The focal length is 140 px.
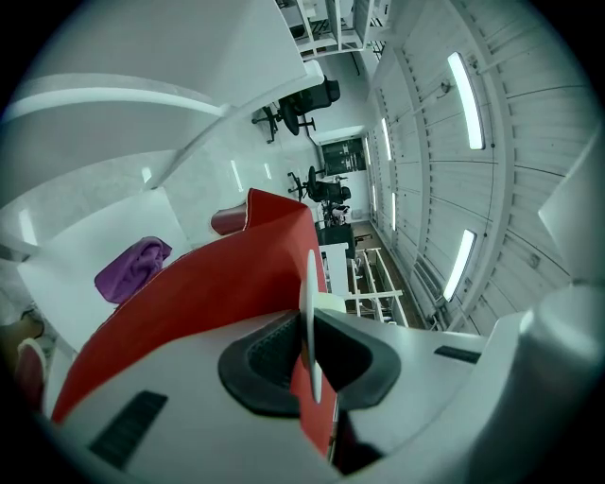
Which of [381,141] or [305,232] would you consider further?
[381,141]

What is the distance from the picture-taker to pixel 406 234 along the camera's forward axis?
3159 millimetres

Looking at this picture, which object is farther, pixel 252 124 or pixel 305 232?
pixel 252 124

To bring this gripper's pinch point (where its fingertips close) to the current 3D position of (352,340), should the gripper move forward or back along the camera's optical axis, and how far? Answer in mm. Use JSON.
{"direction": "back", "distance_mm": 39}

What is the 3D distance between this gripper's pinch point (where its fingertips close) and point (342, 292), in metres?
0.60

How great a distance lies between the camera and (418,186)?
2293mm

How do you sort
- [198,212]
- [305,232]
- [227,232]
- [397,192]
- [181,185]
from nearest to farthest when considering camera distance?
[305,232]
[227,232]
[181,185]
[198,212]
[397,192]

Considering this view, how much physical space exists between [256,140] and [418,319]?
364.6cm

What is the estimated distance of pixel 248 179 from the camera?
1.08 m

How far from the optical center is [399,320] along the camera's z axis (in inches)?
72.00

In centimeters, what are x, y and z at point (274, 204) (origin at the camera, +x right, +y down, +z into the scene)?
(-4.7, -6.8, 25.2)

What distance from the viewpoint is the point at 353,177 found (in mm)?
3752

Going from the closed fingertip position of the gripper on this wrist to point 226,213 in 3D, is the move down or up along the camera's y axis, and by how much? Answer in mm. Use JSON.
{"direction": "up", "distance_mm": 116}

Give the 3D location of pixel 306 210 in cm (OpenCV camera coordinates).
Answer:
(1.0, -5.2, 23.0)

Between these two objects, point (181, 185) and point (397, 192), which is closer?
point (181, 185)

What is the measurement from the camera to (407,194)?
2804 millimetres

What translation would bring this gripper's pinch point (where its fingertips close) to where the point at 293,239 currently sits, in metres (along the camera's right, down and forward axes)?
(-0.015, -0.056, 0.035)

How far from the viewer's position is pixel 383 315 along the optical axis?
2.11m

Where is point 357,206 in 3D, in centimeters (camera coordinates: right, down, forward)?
(173.6, -107.7, 409.2)

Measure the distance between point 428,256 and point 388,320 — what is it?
1542mm

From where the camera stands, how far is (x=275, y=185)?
1.57 metres

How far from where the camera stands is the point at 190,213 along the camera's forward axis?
1.989 ft

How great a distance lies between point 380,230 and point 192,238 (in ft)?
14.62

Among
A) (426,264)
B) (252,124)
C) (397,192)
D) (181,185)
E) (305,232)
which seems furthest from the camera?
(397,192)

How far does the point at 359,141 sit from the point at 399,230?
270.3 cm

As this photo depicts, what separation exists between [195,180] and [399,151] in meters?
4.01

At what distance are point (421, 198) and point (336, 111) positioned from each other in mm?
3010
